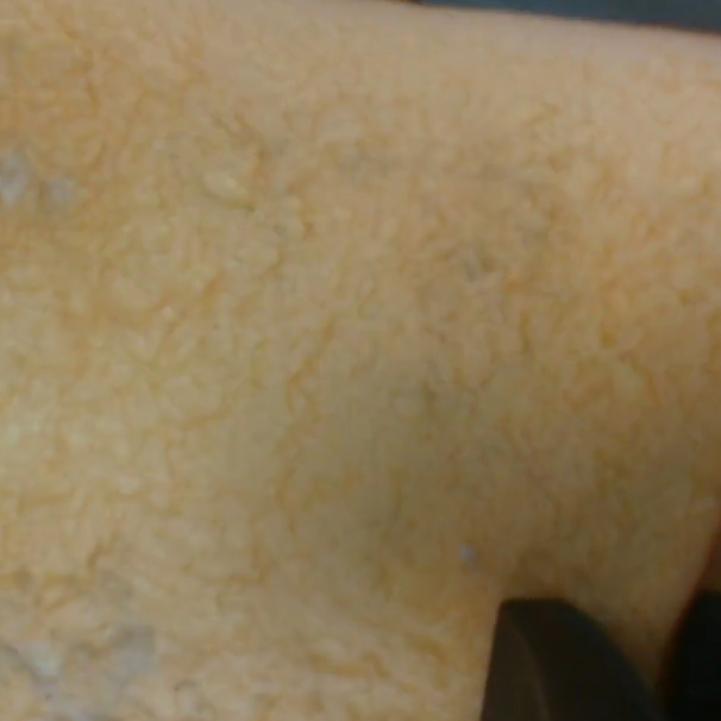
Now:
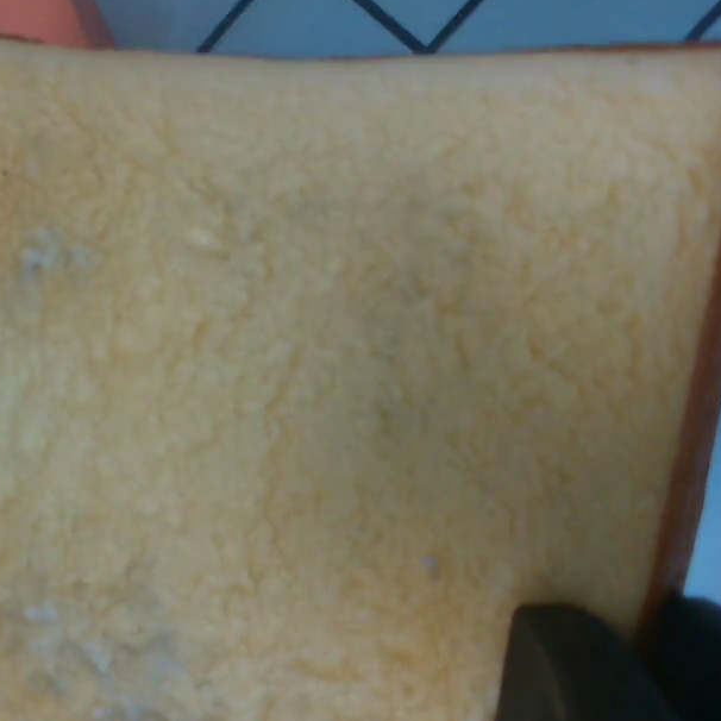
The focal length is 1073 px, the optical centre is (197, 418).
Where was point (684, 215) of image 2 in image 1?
moved
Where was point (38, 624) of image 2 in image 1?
moved
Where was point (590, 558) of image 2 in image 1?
moved
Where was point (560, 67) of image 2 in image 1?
moved
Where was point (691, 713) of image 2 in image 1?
on the gripper
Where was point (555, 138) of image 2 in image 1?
moved
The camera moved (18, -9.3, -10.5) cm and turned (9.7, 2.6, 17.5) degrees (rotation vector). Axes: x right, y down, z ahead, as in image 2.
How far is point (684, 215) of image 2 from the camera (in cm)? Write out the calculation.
In image 1: it moved, so can't triangulate
Estimated depth ≈ 11.2 cm
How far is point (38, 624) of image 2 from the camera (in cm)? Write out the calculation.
In image 1: it moved, so can't triangulate
Estimated depth ≈ 13.9 cm
